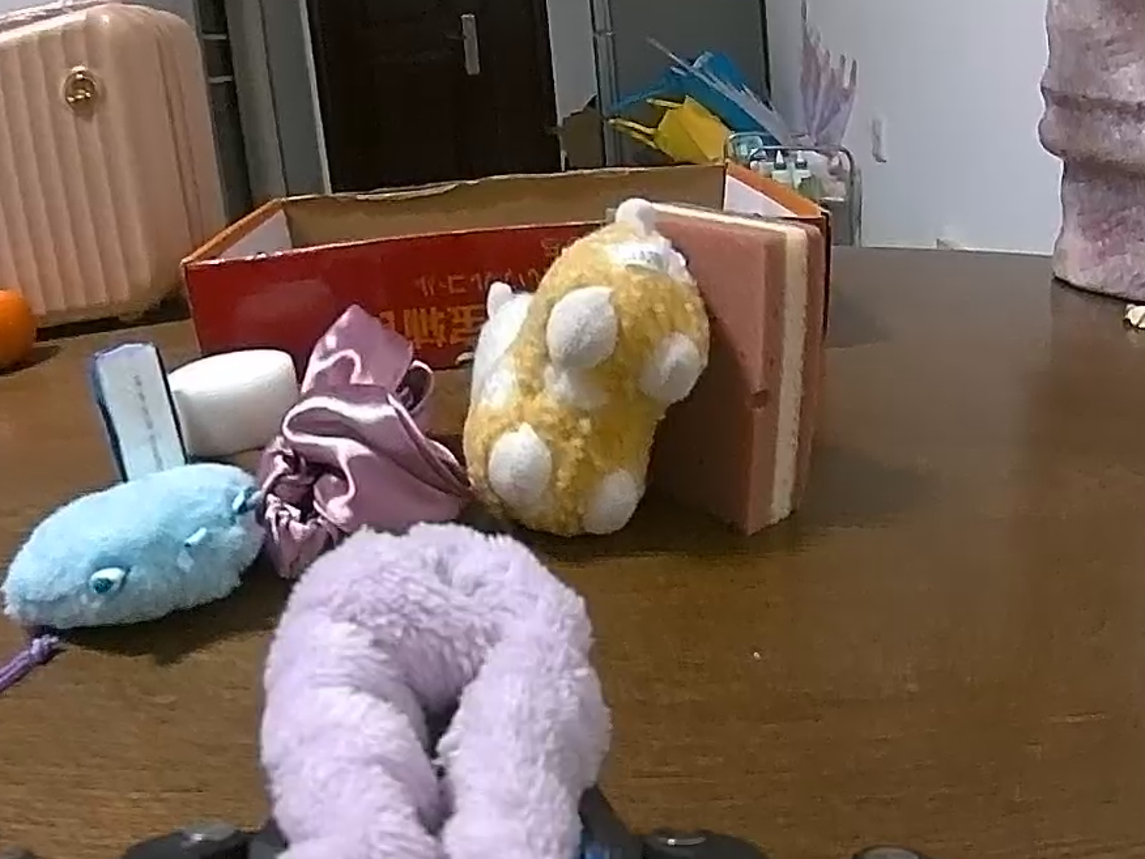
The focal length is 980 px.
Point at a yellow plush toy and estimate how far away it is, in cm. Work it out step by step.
Pixel: (586, 391)
Endpoints: (506, 519), (655, 211)
Size in the image = √((655 - 506)² + (519 - 211)²) = 342 px
Physical size ≈ 10.8 cm
Distance from the camera = focal length · physical size / size in the image = 980 · 10.8 / 342 = 30.9 cm
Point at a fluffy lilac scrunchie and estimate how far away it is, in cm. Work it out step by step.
Pixel: (429, 770)
Endpoints: (266, 783), (580, 805)
Size in the image = √((580 - 266)² + (805 - 783)²) = 315 px
Physical size ≈ 3.7 cm
Distance from the camera = focal length · physical size / size in the image = 980 · 3.7 / 315 = 11.5 cm
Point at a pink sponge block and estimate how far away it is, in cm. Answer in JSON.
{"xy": [756, 378], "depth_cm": 29.0}
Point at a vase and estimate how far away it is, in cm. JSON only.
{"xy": [1122, 130], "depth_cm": 48.3}
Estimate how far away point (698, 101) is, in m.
2.493
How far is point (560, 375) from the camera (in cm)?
28.3
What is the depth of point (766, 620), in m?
0.269
